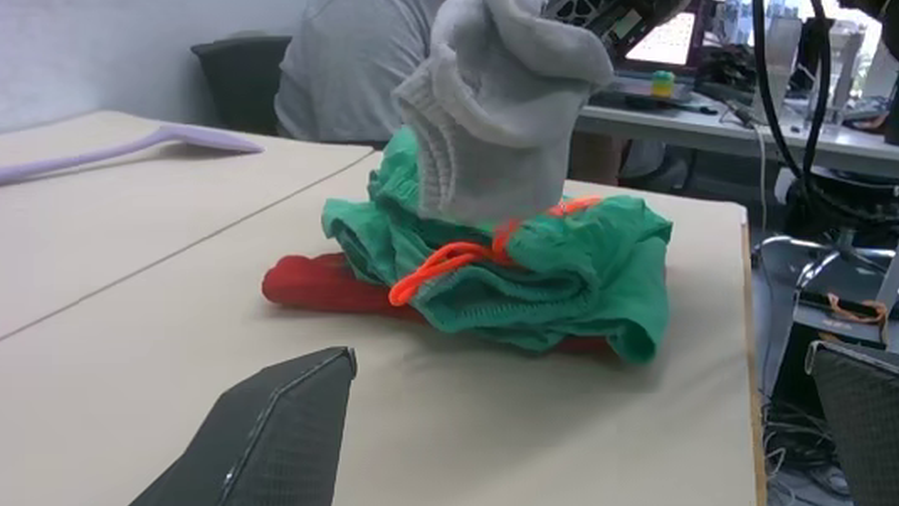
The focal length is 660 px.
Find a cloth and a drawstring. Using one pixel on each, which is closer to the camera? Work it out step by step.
Cloth: at (499, 93), depth ≈ 27.1 cm
Drawstring: at (454, 254), depth ≈ 35.4 cm
Comparison: 27.1 < 35.4
Closer to the camera: cloth
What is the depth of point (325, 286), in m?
0.399
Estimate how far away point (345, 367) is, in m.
0.096
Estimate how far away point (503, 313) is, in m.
0.355
